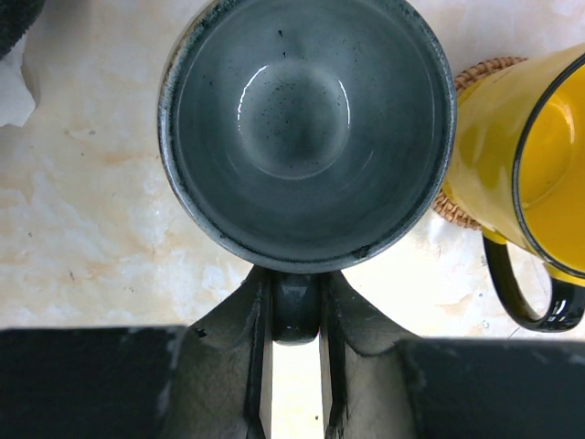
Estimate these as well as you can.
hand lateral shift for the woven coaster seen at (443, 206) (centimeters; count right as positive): 8.6
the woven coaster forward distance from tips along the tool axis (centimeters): 6.2
